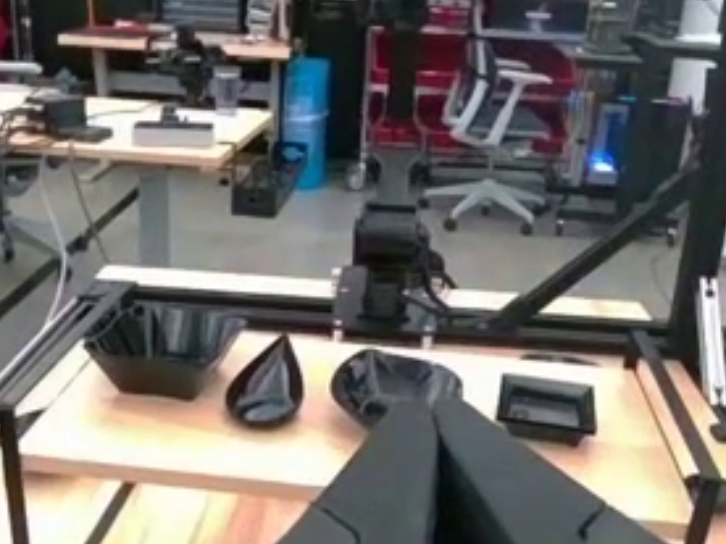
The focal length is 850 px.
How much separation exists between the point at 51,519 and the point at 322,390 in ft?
0.854

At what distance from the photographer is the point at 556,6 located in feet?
13.383

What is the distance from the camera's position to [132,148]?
212.0 cm

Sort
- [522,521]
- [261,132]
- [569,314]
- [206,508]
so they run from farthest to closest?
[261,132] > [569,314] > [206,508] > [522,521]

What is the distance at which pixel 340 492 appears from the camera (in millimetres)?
78

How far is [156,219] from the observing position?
8.588 ft

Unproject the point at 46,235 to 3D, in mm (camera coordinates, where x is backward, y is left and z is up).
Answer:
(-3577, 1333, 153)

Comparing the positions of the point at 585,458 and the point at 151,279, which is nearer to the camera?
the point at 585,458

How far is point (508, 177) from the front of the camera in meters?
4.479

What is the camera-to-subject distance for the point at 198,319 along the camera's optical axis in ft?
1.976

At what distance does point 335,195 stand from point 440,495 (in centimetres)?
433.2

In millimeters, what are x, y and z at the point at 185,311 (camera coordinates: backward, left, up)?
(-607, 127, -28)

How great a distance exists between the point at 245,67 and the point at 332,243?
1.271 meters

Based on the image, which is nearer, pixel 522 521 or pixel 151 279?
pixel 522 521

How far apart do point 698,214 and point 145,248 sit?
2.011 m

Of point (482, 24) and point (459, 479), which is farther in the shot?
point (482, 24)

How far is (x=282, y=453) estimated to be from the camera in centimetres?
51.2

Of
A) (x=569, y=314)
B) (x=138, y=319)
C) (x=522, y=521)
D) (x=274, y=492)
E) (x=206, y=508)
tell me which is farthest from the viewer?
(x=569, y=314)

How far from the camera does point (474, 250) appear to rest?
3918 mm

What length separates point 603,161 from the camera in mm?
4264

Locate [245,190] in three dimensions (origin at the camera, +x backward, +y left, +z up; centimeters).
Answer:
(-237.2, 32.5, 22.4)

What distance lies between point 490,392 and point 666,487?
13.3 centimetres

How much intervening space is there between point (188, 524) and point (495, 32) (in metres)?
3.751
